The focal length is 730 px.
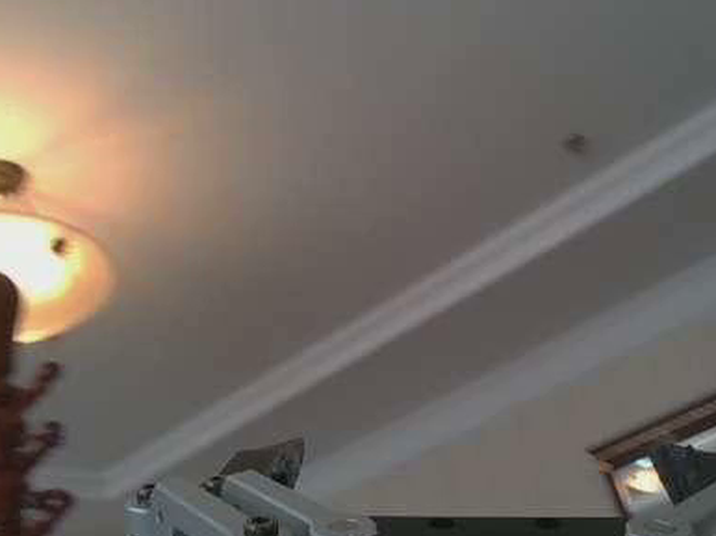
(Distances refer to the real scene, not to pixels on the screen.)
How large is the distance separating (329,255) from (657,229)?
55.53 inches

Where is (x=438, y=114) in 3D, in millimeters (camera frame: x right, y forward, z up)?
(263, 2338, 496)

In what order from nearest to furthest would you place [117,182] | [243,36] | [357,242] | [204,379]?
[243,36] < [117,182] < [357,242] < [204,379]

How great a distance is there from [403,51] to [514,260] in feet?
3.951

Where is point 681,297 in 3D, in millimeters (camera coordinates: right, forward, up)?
(1611, 3452, -147)

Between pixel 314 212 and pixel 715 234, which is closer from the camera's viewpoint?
pixel 314 212

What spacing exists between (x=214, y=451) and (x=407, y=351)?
1228 millimetres

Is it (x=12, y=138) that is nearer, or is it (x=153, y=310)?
(x=12, y=138)

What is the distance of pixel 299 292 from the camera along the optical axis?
306.8 cm

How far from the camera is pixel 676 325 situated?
3.450m

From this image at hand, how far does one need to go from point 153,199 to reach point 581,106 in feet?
4.775

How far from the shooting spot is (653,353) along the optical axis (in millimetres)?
3480

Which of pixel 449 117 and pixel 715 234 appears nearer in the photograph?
pixel 449 117

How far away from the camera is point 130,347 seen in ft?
10.273

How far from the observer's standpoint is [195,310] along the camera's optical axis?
3.005 metres

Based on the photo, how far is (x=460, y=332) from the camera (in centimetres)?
341.1

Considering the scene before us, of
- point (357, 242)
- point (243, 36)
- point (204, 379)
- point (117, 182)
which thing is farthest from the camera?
point (204, 379)

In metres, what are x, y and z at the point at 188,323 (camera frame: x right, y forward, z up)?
(-0.687, 3.074, -0.231)

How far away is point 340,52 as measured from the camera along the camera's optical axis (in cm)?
204.6

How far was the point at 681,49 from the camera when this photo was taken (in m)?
2.298

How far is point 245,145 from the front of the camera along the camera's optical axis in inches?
89.78

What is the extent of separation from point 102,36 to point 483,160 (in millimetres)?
1299

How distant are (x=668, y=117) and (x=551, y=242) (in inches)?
26.00
